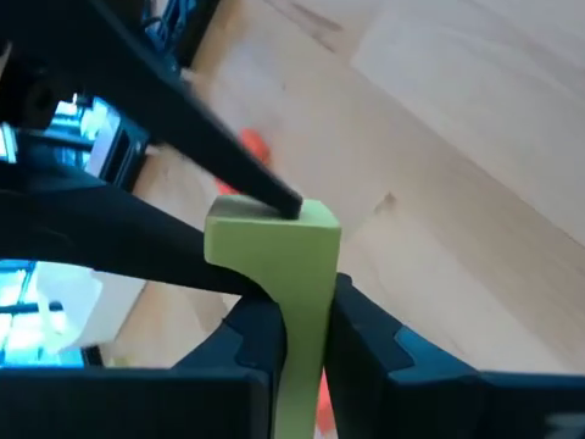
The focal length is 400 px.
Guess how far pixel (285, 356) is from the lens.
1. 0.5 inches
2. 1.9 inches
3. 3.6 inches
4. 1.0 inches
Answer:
3
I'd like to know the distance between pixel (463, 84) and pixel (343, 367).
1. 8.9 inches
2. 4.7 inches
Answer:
1
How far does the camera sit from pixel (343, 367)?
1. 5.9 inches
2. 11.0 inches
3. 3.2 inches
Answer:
3
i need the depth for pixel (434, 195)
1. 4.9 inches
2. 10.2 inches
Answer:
2
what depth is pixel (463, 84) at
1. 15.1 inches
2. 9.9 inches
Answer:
2
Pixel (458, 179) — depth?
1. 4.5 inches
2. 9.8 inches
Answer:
2
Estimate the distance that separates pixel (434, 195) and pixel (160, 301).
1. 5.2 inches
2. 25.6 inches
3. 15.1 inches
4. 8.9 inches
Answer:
3
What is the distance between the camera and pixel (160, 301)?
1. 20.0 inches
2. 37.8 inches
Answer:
1
